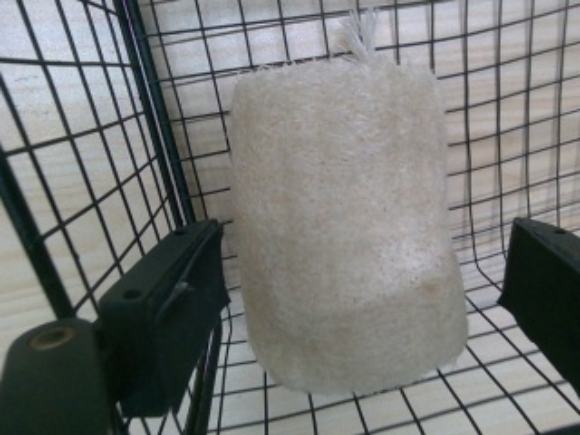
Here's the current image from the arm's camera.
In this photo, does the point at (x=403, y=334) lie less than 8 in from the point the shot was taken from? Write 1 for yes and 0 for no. 1
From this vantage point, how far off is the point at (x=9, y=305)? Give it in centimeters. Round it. I'd say 16 cm.
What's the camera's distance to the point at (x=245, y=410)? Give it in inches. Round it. 7 in.
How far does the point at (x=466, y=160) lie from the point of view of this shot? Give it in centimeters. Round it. 15 cm or so.
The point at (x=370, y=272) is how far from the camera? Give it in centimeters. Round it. Estimated at 9 cm.
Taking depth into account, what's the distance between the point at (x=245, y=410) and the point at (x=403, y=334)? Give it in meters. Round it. Somewhere around 0.12 m.
